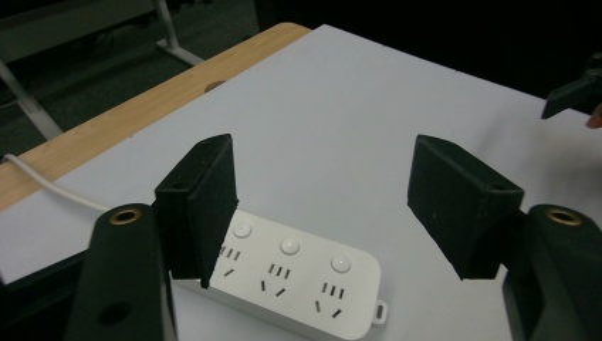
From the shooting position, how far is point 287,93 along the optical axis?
17.02 inches

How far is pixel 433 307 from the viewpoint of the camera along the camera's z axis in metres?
0.244

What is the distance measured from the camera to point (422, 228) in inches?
11.47

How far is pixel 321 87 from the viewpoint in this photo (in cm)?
44.2

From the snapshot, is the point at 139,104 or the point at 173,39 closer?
the point at 139,104

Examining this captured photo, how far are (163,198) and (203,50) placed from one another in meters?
1.965

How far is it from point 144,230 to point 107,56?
2191 millimetres

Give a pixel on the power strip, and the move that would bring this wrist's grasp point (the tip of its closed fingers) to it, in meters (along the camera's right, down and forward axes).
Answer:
[298,277], offset (-0.006, 0.085, 0.122)

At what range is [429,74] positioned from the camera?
46.2 centimetres

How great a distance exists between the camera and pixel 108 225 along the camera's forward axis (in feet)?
0.230

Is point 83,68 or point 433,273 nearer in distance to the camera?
point 433,273

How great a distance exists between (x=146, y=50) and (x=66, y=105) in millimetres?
586

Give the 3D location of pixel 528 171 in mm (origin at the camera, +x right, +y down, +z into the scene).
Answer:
(251, 0, 337)

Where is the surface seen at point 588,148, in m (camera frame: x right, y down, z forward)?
(0.336, -0.026, 0.358)

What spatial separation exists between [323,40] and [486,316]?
18.16 inches

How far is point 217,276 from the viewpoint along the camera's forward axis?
23.1 cm

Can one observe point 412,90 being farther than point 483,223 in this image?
Yes

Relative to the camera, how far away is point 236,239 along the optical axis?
0.823ft
